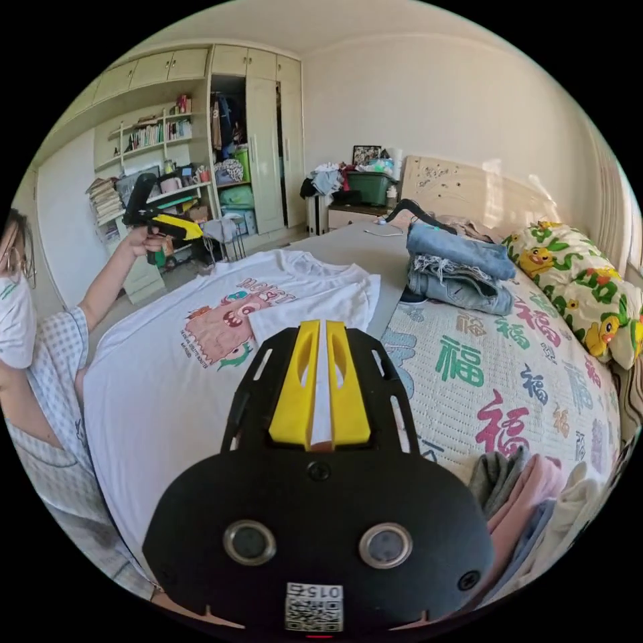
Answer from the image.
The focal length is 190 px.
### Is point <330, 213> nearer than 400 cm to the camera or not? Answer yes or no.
Yes

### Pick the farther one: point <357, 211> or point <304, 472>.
point <357, 211>

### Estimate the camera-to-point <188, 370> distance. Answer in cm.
30.5

